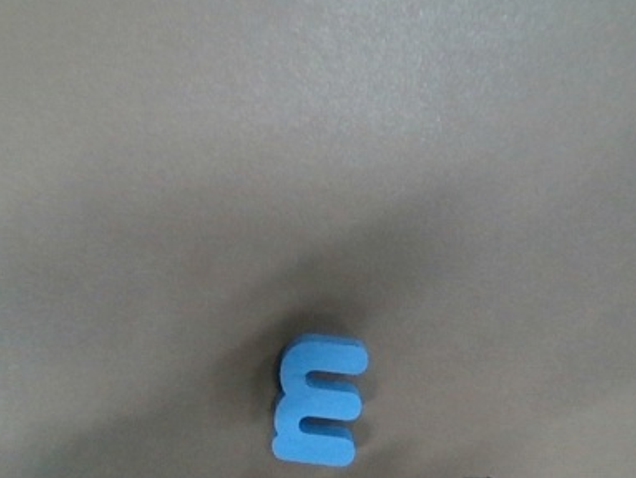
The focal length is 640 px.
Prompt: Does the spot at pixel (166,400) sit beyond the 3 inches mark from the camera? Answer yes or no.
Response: yes

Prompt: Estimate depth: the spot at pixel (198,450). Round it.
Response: 7 inches from the camera.

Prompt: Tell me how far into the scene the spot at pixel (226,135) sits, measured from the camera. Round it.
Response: The camera is 7 inches from the spot at pixel (226,135).

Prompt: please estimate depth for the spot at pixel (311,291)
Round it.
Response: It's about 7 inches away.

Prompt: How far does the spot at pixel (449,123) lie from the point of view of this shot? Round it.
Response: 7 inches, roughly.

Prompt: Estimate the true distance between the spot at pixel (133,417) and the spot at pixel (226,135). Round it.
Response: About 3 inches apart.

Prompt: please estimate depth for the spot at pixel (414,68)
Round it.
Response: Its depth is about 7 inches.

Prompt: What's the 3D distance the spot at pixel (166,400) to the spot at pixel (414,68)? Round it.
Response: About 5 inches apart.

